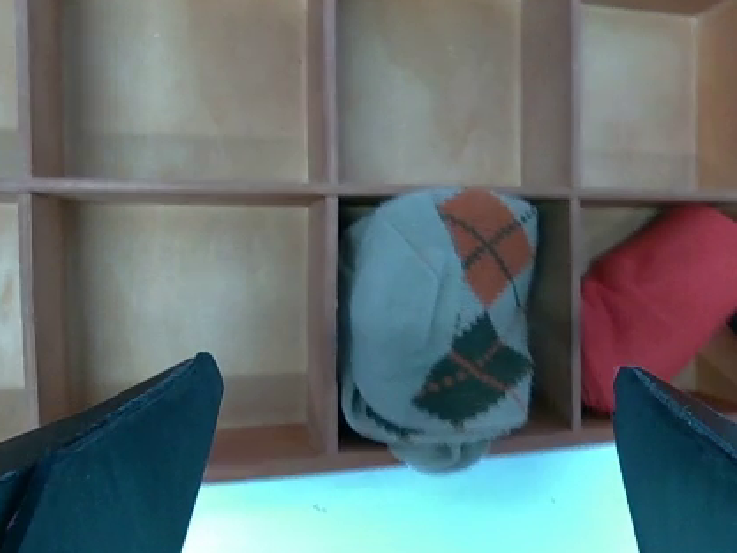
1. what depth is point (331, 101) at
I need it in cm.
Roughly 21.8 centimetres
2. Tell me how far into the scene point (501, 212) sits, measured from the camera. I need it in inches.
Roughly 8.3 inches
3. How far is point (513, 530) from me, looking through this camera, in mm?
Roughly 280 millimetres
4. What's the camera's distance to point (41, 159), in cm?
Roughly 21.1 centimetres
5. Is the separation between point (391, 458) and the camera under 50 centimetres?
Yes
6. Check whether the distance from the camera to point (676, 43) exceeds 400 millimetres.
No
